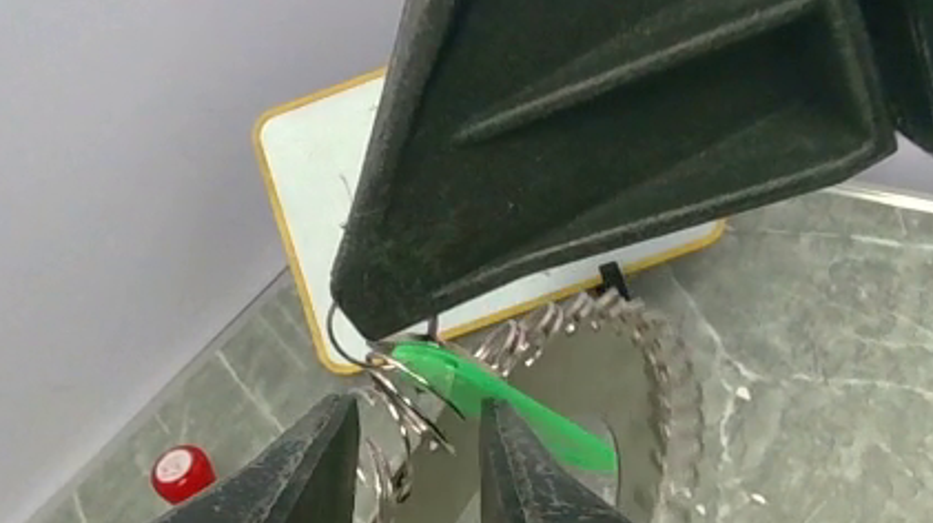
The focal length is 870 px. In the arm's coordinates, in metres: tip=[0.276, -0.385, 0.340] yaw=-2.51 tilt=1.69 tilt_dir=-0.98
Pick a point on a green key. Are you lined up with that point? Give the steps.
Green key: at (462, 382)
Going straight down, the gripper lands at: (459, 425)
Gap right in the image ≈ 0.000 m
Gap up in the image ≈ 0.009 m
Image right, in the arm's axes = (cos(yaw), sin(yaw)) = (cos(-2.51), sin(-2.51)) = (-0.807, -0.590)
Image up, in the arm's axes = (-sin(yaw), cos(yaw)) = (0.590, -0.807)
Move = gap right × image right + gap up × image up = 0.000 × (-0.807, -0.590) + 0.009 × (0.590, -0.807) = (0.005, -0.007) m
New position = tip + move = (0.276, -0.385) + (0.005, -0.007) = (0.281, -0.392) m
Distance to move = √(0.005² + (-0.007)²) = 0.009 m
Lined up (within 0.02 m)? 0.009 < 0.02, so yes
